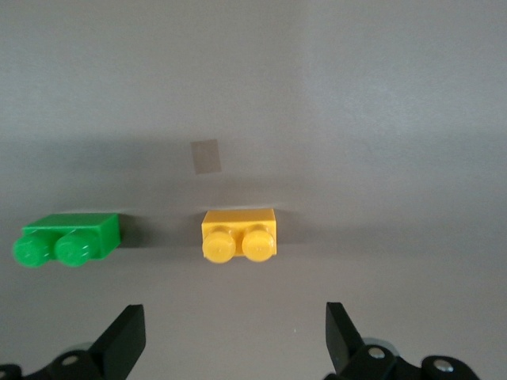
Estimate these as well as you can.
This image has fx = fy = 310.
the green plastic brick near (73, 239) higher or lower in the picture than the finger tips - Higher.
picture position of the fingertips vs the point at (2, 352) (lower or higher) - Higher.
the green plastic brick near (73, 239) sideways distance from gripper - Left 13.3 centimeters.
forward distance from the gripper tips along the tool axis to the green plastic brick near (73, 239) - 7.7 centimeters.
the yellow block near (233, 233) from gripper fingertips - 10.1 centimeters.
